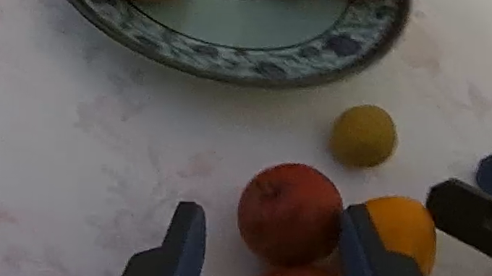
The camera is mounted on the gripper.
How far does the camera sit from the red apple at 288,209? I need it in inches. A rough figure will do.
4 in from the camera.
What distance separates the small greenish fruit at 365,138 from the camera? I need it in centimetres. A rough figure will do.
It's about 15 cm away.
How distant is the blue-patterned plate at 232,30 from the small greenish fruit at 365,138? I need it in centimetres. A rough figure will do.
My estimate is 7 cm.
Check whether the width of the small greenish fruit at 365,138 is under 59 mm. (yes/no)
Yes
